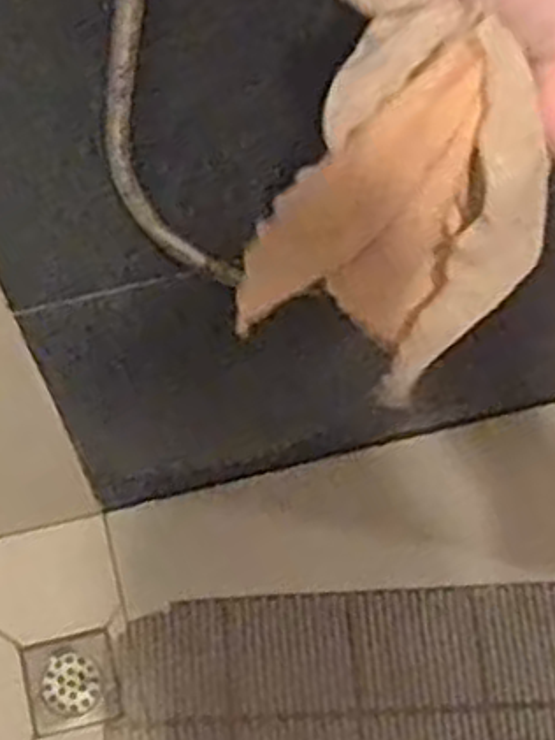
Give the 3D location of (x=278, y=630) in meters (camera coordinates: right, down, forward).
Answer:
(0.001, 0.303, 1.250)

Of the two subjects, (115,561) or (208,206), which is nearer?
(208,206)

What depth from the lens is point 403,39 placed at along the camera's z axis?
1.228ft

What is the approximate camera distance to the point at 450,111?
377 mm

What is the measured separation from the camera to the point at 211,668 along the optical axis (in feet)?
4.057

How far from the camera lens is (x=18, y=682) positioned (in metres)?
1.204

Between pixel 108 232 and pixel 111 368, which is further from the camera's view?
pixel 111 368

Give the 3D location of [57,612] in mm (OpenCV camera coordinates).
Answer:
(-256, 282, 1231)

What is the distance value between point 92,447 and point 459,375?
0.460 metres

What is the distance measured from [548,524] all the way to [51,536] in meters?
0.594

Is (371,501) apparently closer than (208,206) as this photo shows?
No

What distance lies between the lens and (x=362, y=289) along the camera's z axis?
0.437m

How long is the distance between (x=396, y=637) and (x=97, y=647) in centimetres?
34.5

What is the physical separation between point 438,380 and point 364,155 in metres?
0.930

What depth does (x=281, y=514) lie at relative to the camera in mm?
1272

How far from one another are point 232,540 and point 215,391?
213mm

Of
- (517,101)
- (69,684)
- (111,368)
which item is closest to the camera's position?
(517,101)

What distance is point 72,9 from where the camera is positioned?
0.499 meters

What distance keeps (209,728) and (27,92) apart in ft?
2.840

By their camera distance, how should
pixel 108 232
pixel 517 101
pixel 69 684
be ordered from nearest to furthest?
pixel 517 101
pixel 108 232
pixel 69 684

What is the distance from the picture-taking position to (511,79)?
37.3cm

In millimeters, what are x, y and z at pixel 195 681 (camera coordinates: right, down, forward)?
(-94, 359, 1231)

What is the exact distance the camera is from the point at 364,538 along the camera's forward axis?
50.14 inches
